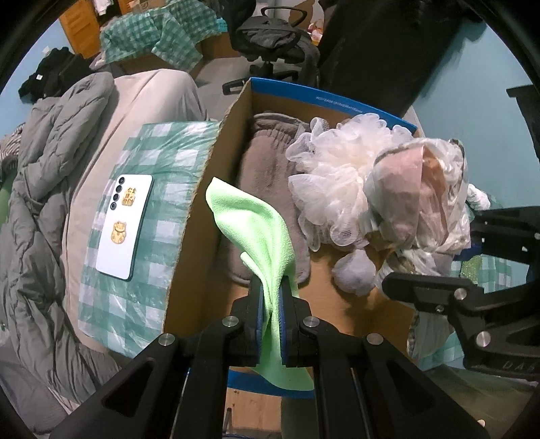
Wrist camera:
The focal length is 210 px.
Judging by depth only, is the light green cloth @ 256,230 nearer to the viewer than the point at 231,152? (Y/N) Y
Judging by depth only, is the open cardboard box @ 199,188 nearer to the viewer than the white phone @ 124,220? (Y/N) Y
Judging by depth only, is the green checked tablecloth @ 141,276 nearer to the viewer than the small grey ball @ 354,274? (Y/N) N
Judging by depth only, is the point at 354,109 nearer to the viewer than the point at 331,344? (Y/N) N
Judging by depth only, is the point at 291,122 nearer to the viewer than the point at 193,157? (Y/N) Y
